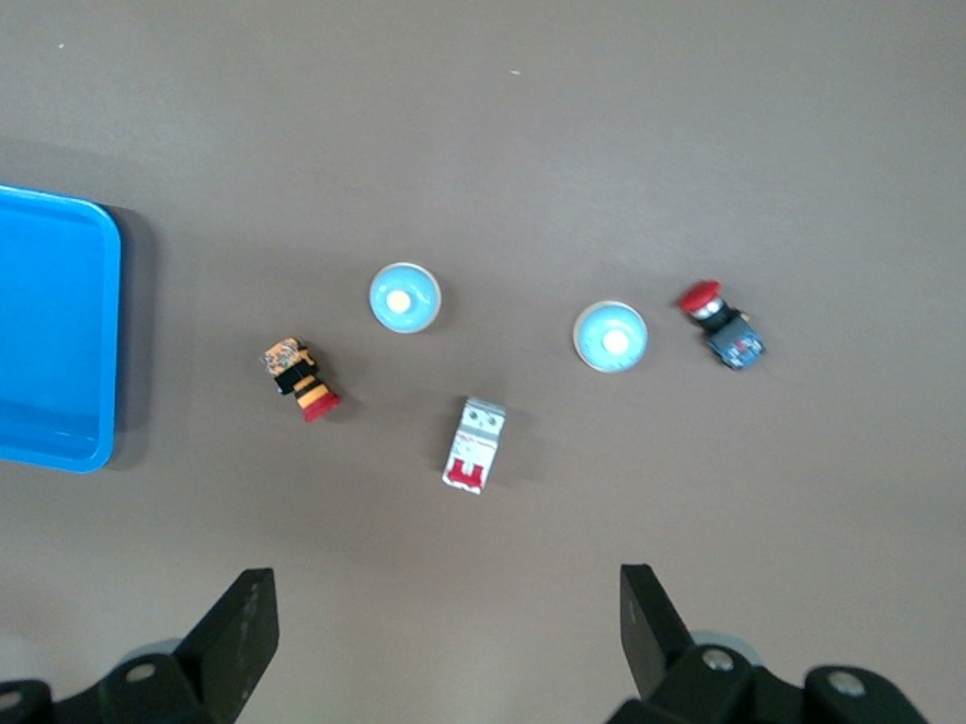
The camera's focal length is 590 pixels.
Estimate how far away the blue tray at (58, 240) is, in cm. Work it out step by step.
Actual size ≈ 25.9 cm
Edges: (60, 196), (60, 468)
Size in the image = 468 - 196 = 272 px
Depth = focal length × actual size / size in the image = 590 × 25.9 / 272 = 56.2 cm
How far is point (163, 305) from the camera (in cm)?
55.7
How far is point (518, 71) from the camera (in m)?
0.494
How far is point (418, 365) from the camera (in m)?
0.553
